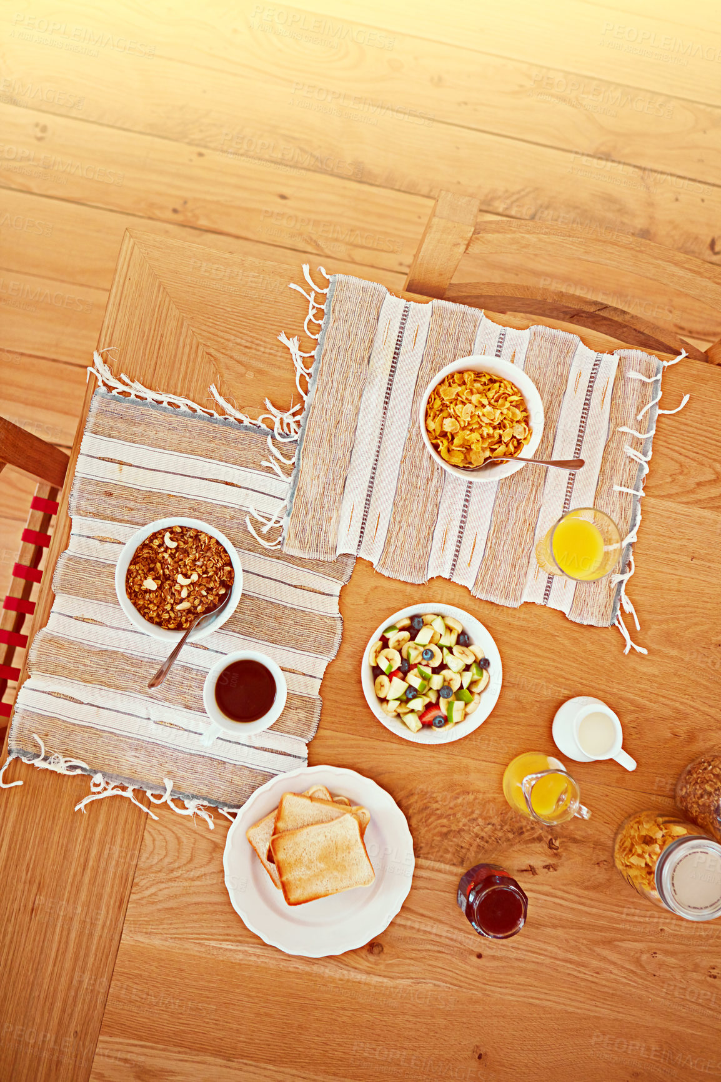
Looking through the camera, the bowl of fruit salad at pixel (431, 673) is about 99.9 cm away.
The white ceramic plate at pixel (332, 911) has a depth from the camera of 99.9 cm.
The real-world distance between the white ceramic plate at pixel (332, 911) and the bowl of fruit salad at pixel (431, 673) is approximately 32.2 cm.
In camera coordinates, the woven striped placemat at pixel (431, 503) has a depth of 106.4 cm.
Relative to the camera, point (469, 445) sits at a depth of 101.7 cm.
The estimated depth of the bowl of granola at pixel (177, 577) from the camera is 98.3 cm.
